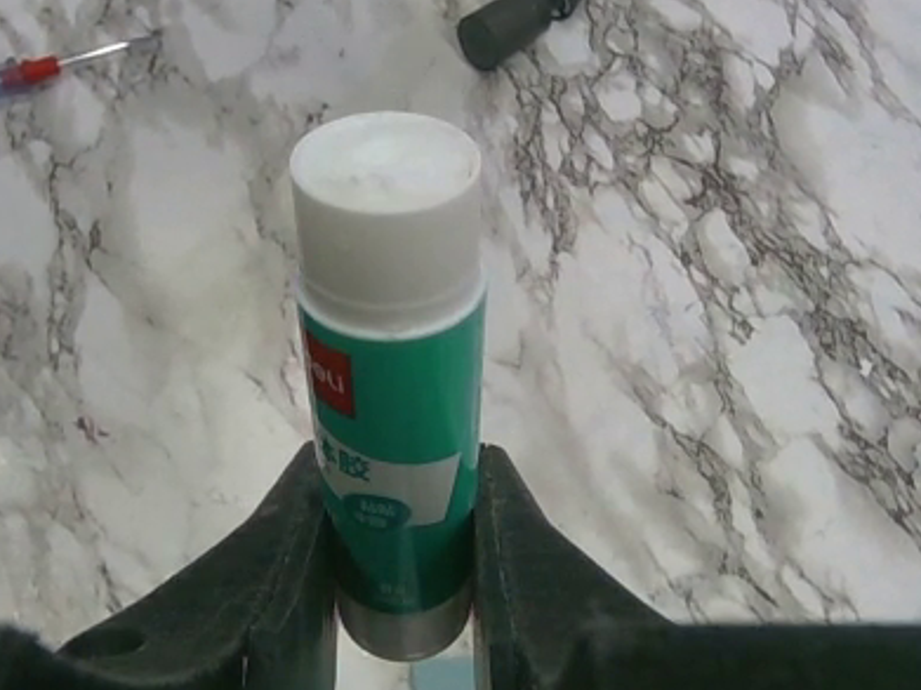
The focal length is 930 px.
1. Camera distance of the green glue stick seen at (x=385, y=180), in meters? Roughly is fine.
0.08m
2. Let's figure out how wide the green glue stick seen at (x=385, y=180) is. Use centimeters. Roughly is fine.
2cm
